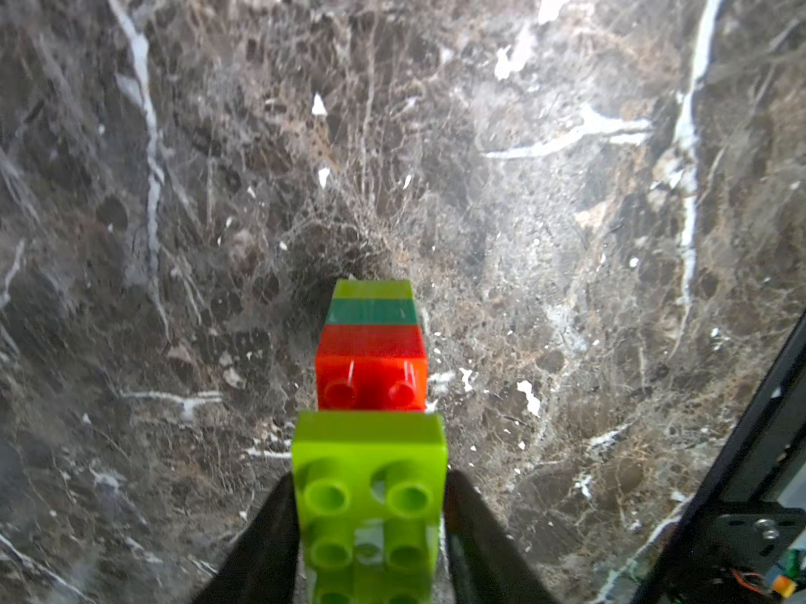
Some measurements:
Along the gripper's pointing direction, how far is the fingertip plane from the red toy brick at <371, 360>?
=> Approximately 2.0 cm.
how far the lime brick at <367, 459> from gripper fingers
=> Close to 2.8 cm.
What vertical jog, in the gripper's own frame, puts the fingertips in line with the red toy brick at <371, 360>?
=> Shift 2.5 cm up.
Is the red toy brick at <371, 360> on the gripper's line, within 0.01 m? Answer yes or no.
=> no
